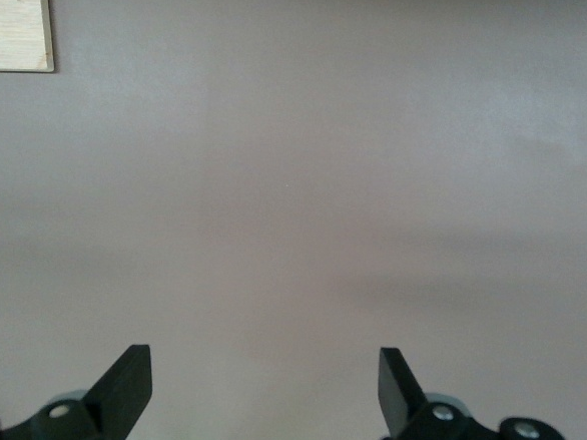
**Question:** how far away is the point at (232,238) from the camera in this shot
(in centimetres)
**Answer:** ~61.0 centimetres.

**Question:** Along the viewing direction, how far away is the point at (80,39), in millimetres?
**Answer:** ~546 millimetres.

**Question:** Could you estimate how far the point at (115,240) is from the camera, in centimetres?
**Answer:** ~61.0 centimetres.

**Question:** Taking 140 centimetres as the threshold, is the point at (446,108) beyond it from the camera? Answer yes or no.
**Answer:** No.

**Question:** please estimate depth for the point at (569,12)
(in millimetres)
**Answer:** ~541 millimetres.

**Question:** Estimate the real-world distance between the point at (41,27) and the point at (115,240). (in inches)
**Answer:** ~12.5 inches.

